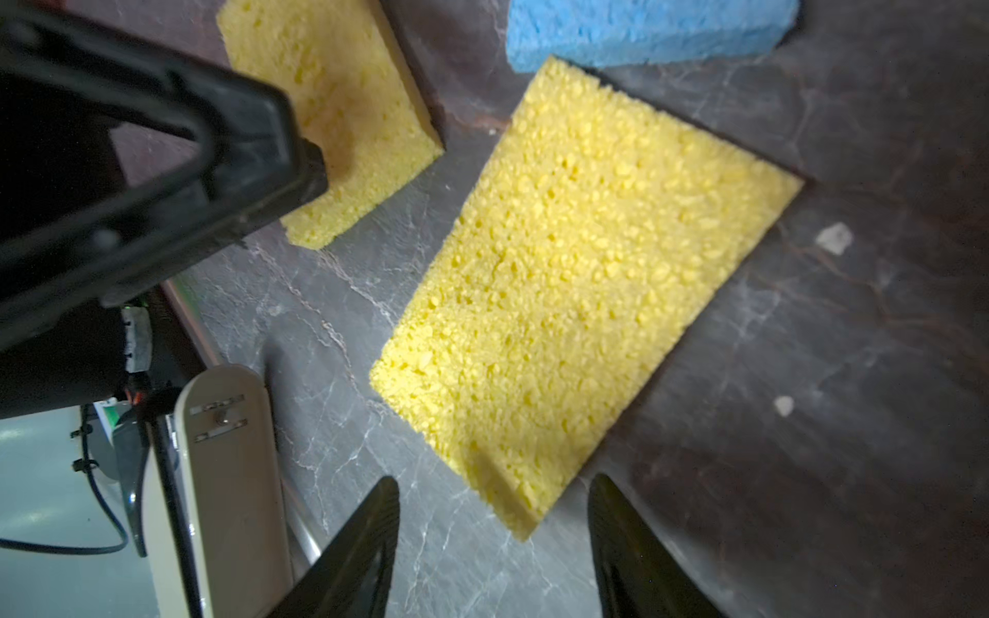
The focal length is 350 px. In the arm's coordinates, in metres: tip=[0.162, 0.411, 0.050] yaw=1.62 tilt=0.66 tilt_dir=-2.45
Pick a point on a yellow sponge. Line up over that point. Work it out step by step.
Yellow sponge: at (583, 299)
Spot straight below the gripper: (507, 472)
Gap right in the image: about 0.026 m
Gap up in the image: about 0.051 m
Image right, in the arm's axes = (cos(yaw), sin(yaw)) = (cos(1.62), sin(1.62)) = (-0.049, 0.999)
Image up, in the arm's axes = (-sin(yaw), cos(yaw)) = (-0.999, -0.049)
Move = gap right * image right + gap up * image up = 0.026 * (-0.049, 0.999) + 0.051 * (-0.999, -0.049) = (-0.052, 0.023) m
New position = tip + move = (0.162, 0.411) + (-0.052, 0.023) = (0.110, 0.434) m
Length of the move = sqrt((-0.052)^2 + 0.023^2) = 0.057 m
Lined up before moving (within 0.02 m)? 0.057 >= 0.02, so no
